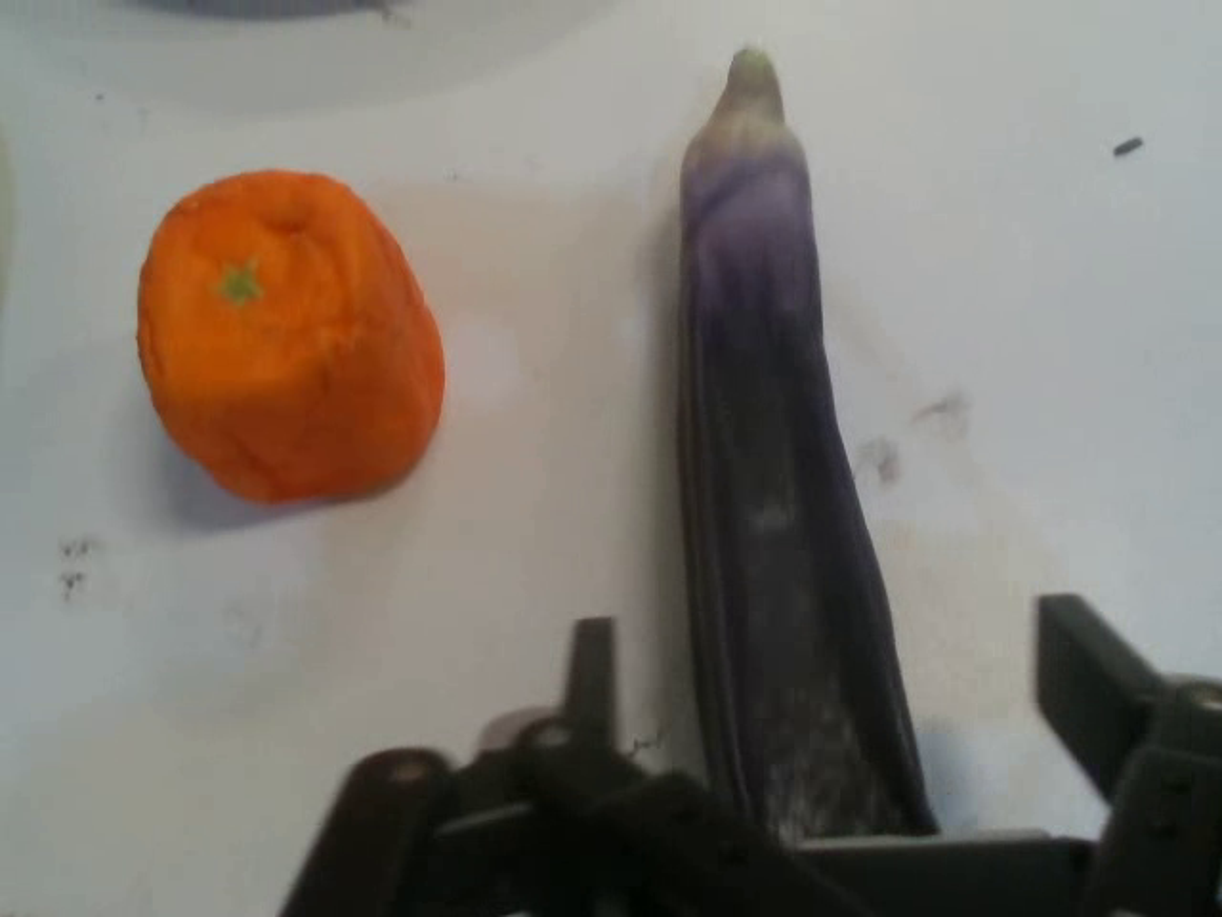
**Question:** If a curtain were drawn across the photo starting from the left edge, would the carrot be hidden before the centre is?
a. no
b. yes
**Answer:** b.

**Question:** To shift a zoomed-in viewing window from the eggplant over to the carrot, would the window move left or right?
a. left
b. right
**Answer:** a.

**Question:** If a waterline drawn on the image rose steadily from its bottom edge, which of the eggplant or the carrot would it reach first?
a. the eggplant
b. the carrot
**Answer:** a.

